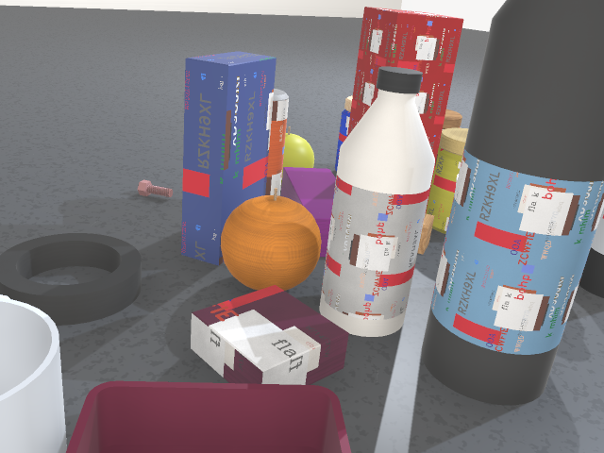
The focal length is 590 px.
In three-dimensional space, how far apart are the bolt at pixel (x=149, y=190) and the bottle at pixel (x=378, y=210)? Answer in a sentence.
I'd say 13.4 in.
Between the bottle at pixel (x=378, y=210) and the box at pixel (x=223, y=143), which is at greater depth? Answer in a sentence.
The box is deeper.
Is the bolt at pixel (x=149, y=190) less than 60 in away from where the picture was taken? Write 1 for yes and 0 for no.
1
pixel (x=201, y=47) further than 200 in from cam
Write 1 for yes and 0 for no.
0
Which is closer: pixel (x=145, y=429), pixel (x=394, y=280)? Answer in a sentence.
It's pixel (x=145, y=429).
